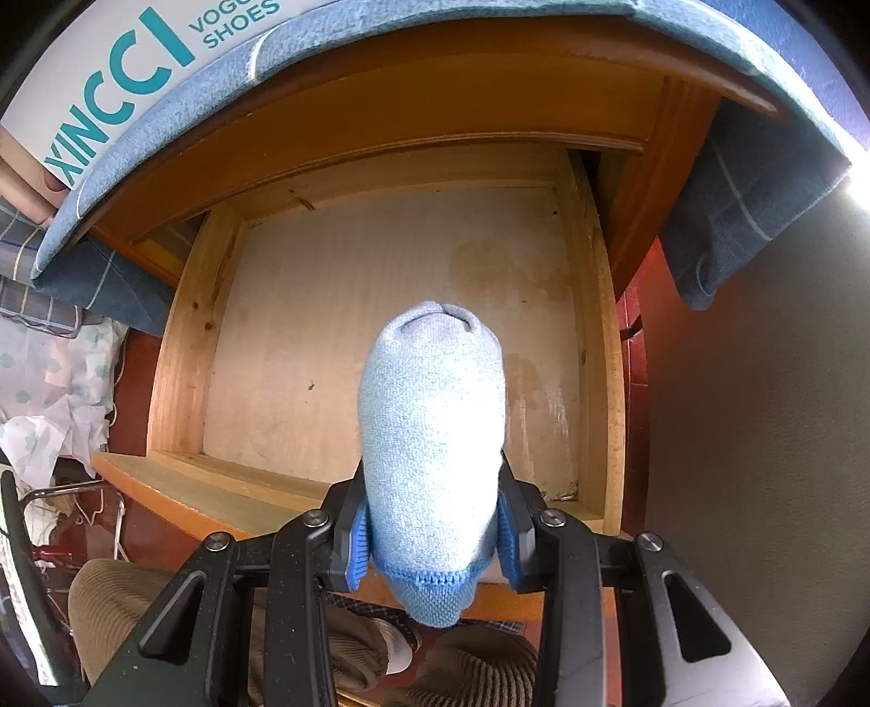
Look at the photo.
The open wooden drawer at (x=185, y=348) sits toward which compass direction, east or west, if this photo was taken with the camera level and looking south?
east
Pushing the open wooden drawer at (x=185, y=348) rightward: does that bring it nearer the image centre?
yes
